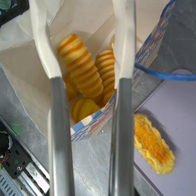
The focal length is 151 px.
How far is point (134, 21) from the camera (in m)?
0.082
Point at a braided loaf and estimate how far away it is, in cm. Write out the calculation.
Location: (153, 142)
Opposite edges: (139, 152), (161, 137)
Span in the image = √((161 - 139)² + (152 - 137)²) = 27 px
Physical span ≈ 5.9 cm
Distance from the camera = focal length · physical span / span in the image = 151 · 5.9 / 27 = 33.0 cm
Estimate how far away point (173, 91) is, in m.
0.406
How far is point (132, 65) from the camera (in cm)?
7.4
